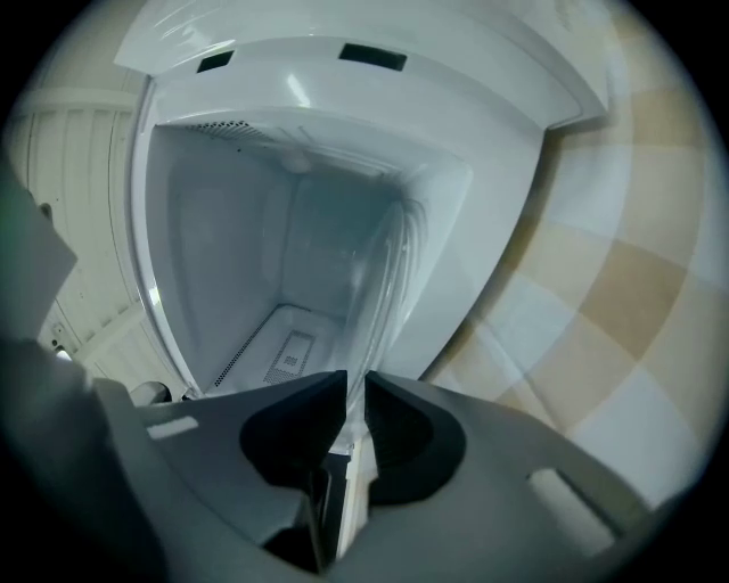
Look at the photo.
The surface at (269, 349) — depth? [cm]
Estimated at 27.4 centimeters.
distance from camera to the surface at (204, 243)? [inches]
Maybe 5.3 inches.
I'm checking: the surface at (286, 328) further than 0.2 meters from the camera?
Yes
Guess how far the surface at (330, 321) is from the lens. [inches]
Estimated at 14.9 inches.
